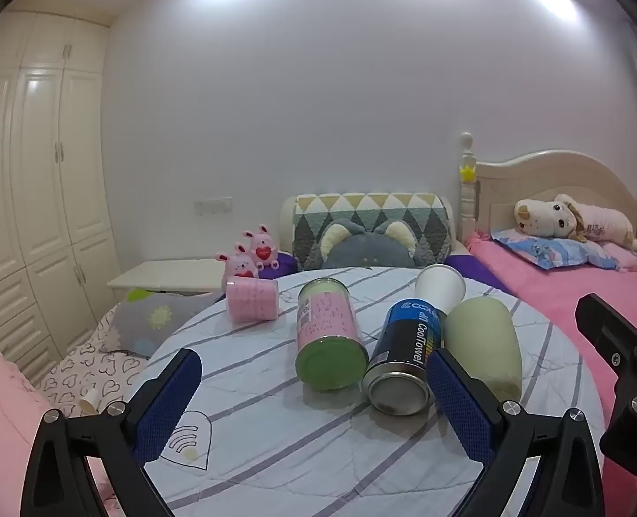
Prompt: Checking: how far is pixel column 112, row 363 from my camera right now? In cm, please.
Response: Around 81.5 centimeters.

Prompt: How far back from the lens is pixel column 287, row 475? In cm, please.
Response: 14.9 centimeters.

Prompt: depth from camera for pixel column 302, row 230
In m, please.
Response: Approximately 1.137 meters.

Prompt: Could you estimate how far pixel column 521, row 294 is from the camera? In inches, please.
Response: Pixel column 521, row 294 sits about 26.3 inches away.

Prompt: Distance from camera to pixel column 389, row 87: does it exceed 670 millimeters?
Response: yes

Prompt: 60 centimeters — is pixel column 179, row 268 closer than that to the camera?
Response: no

